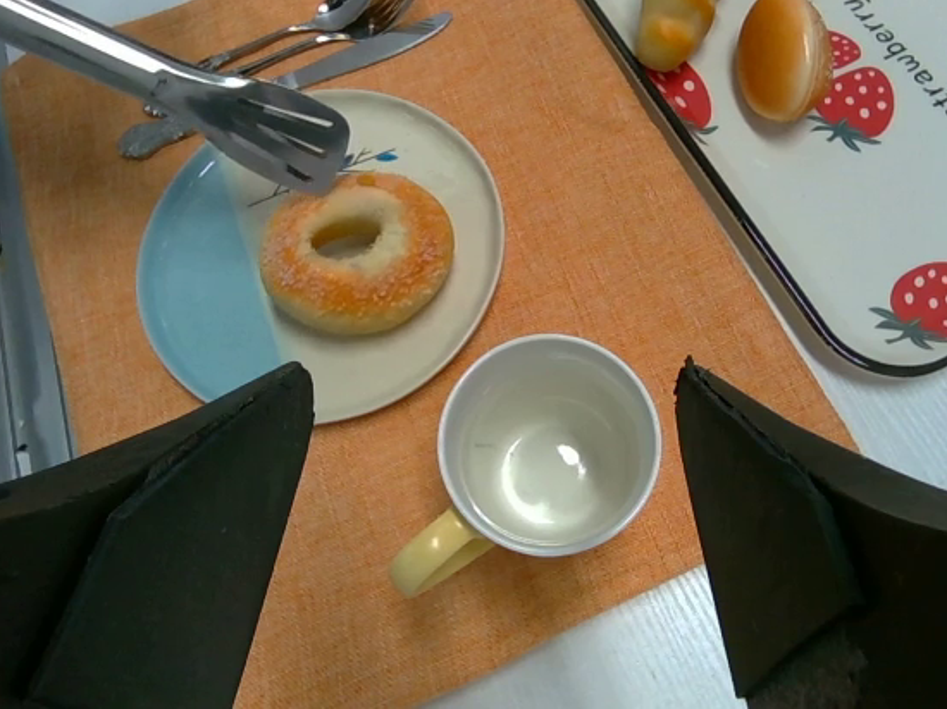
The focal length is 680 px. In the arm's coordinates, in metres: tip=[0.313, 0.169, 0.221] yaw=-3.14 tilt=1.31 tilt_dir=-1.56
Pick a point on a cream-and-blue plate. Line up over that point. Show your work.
Cream-and-blue plate: pixel (195, 279)
Going straight down, the gripper lands at: (520, 501)
Offset right in the picture: about -0.186 m
Offset up in the picture: about 0.121 m
Picture right, in the arm's axes = (cos(yaw), sin(yaw)) = (cos(-3.14), sin(-3.14)) = (-1.000, -0.002)
Picture up, in the arm's axes = (-sin(yaw), cos(yaw)) = (0.002, -1.000)
Move = offset right * picture right + offset up * picture up = -0.186 * (-1.000, -0.002) + 0.121 * (0.002, -1.000) = (0.186, -0.121) m
New position = tip + move = (0.313, 0.169) + (0.186, -0.121) = (0.499, 0.048) m
Distance to move = sqrt(0.186^2 + (-0.121)^2) = 0.222 m
Lined up already (within 0.02 m)? 0.222 >= 0.02, so no
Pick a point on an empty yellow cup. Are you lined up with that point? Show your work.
Empty yellow cup: pixel (548, 460)
Going straight down, the gripper lands at: (520, 501)
Offset right in the picture: about 0.013 m
Offset up in the picture: about 0.020 m
Picture right, in the arm's axes = (cos(yaw), sin(yaw)) = (cos(-3.14), sin(-3.14)) = (-1.000, -0.002)
Picture up, in the arm's axes = (-sin(yaw), cos(yaw)) = (0.002, -1.000)
Move = offset right * picture right + offset up * picture up = 0.013 * (-1.000, -0.002) + 0.020 * (0.002, -1.000) = (-0.013, -0.020) m
New position = tip + move = (0.313, 0.169) + (-0.013, -0.020) = (0.300, 0.149) m
Distance to move = sqrt((-0.013)^2 + (-0.020)^2) = 0.024 m
Lined up (within 0.02 m)? 0.024 >= 0.02, so no
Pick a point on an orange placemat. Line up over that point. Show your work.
Orange placemat: pixel (625, 262)
Going straight down, the gripper lands at: (520, 501)
Offset right in the picture: about 0.056 m
Offset up in the picture: about 0.128 m
Picture right, in the arm's axes = (cos(yaw), sin(yaw)) = (cos(-3.14), sin(-3.14)) = (-1.000, -0.002)
Picture up, in the arm's axes = (-sin(yaw), cos(yaw)) = (0.002, -1.000)
Move = offset right * picture right + offset up * picture up = 0.056 * (-1.000, -0.002) + 0.128 * (0.002, -1.000) = (-0.056, -0.128) m
New position = tip + move = (0.313, 0.169) + (-0.056, -0.128) = (0.257, 0.041) m
Distance to move = sqrt((-0.056)^2 + (-0.128)^2) = 0.140 m
Lined up already (within 0.02 m)? 0.140 >= 0.02, so no
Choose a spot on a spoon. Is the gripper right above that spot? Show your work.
Spoon: pixel (341, 2)
Going straight down, the gripper lands at: (520, 501)
Offset right in the picture: about -0.120 m
Offset up in the picture: about 0.315 m
Picture right, in the arm's axes = (cos(yaw), sin(yaw)) = (cos(-3.14), sin(-3.14)) = (-1.000, -0.002)
Picture up, in the arm's axes = (-sin(yaw), cos(yaw)) = (0.002, -1.000)
Move = offset right * picture right + offset up * picture up = -0.120 * (-1.000, -0.002) + 0.315 * (0.002, -1.000) = (0.121, -0.315) m
New position = tip + move = (0.313, 0.169) + (0.121, -0.315) = (0.434, -0.146) m
Distance to move = sqrt(0.121^2 + (-0.315)^2) = 0.337 m
Lined up (within 0.02 m)? 0.337 >= 0.02, so no
